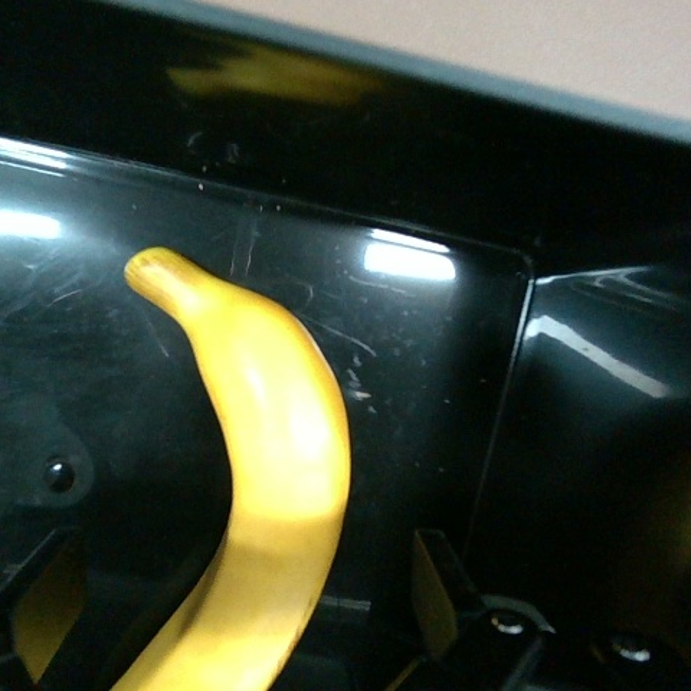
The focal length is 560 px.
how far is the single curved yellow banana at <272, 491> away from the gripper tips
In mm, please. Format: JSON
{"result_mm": 25}
